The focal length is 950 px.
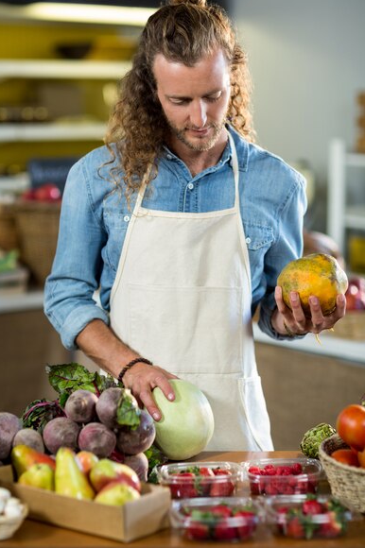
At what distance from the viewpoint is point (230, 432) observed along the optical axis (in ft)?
7.55

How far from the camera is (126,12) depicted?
6670 millimetres

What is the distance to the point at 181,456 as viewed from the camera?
1.99 meters

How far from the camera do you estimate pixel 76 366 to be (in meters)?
2.00

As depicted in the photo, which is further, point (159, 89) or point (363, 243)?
point (363, 243)

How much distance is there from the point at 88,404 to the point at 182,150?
2.60 ft

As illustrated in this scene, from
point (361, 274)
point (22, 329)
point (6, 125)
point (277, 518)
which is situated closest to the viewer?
point (277, 518)

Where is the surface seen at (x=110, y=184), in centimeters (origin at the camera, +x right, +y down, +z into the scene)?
(-18, -22, 231)

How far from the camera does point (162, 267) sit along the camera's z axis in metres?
2.28

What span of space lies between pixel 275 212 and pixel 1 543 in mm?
1123

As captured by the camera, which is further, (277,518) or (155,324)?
(155,324)

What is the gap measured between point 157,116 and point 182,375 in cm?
64

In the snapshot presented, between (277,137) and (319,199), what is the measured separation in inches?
25.7

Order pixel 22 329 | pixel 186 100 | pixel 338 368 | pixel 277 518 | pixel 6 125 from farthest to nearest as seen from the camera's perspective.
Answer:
pixel 6 125 > pixel 22 329 > pixel 338 368 > pixel 186 100 > pixel 277 518

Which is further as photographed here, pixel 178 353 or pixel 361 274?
pixel 361 274

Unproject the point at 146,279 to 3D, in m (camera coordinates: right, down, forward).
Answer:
(-0.09, 0.01, 2.30)

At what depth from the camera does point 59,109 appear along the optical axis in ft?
22.0

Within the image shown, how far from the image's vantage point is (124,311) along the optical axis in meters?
2.33

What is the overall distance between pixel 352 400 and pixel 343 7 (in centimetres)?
396

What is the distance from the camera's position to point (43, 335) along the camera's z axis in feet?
14.2

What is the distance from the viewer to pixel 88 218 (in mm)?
2323

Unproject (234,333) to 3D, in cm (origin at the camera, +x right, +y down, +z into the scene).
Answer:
(13, 15, 232)

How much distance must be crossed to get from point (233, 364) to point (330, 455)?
1.93 feet
